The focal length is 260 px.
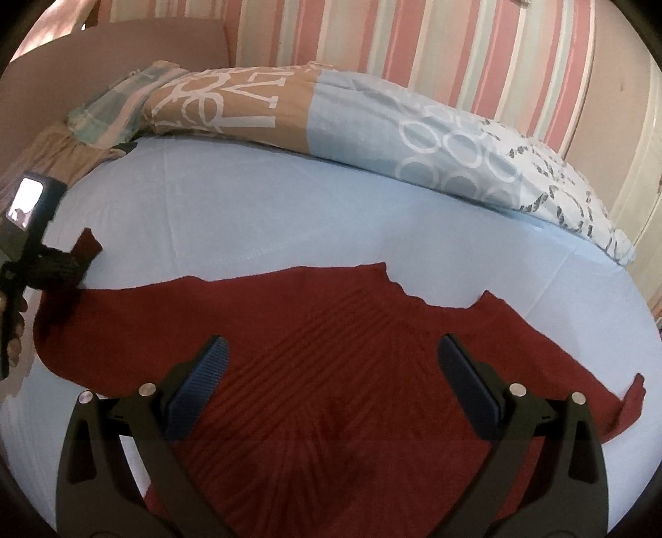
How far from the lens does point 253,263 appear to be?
0.902 feet

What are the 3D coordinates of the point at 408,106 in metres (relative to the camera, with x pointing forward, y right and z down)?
(0.464, 0.168, -0.345)

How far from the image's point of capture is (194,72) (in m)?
0.58

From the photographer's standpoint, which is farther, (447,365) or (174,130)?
(174,130)

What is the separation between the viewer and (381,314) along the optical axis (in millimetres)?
235

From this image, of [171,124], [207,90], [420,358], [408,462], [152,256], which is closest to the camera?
[408,462]

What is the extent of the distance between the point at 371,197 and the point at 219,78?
52.3cm

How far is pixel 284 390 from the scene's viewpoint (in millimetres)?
166

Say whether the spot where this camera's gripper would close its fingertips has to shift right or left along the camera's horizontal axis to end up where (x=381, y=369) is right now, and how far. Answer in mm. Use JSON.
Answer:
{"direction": "right", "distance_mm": 38}

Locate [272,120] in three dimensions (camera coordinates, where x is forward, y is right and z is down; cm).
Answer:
(46.9, -12.4, -30.3)

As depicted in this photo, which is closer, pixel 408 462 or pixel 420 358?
pixel 408 462

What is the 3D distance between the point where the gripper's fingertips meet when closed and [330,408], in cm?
7.3

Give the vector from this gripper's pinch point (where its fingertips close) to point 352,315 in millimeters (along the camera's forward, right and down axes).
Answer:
(101, 18, 9)

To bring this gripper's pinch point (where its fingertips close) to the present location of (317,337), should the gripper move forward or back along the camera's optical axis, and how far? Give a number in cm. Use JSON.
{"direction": "forward", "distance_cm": 7.6}

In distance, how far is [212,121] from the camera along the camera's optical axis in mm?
500

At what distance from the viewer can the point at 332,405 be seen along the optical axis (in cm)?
16.3

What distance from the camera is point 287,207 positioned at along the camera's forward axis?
364mm

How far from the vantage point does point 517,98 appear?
35.52 inches

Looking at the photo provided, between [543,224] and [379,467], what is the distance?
2.065 ft

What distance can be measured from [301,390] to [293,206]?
0.879ft

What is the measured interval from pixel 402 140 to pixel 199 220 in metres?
0.39

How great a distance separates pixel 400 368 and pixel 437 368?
3.4cm

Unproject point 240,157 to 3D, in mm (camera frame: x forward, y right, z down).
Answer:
(482, -191, -224)

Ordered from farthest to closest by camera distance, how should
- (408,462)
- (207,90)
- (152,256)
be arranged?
1. (207,90)
2. (152,256)
3. (408,462)

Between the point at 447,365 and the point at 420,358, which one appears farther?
the point at 420,358

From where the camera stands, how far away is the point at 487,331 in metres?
0.23

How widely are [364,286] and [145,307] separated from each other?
0.23 metres
